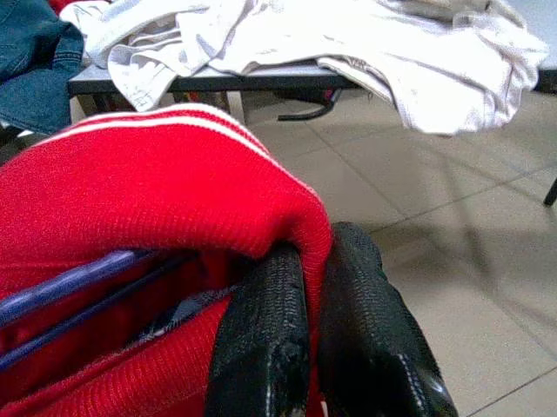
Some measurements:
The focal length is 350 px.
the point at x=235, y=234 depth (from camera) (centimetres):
6.8
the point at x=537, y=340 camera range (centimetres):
83.4
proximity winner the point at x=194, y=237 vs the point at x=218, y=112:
point at x=194, y=237
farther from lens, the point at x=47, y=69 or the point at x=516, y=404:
point at x=516, y=404
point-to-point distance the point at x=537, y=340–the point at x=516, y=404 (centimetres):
17.4
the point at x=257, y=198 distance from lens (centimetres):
7.1
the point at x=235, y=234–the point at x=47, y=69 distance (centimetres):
54.3
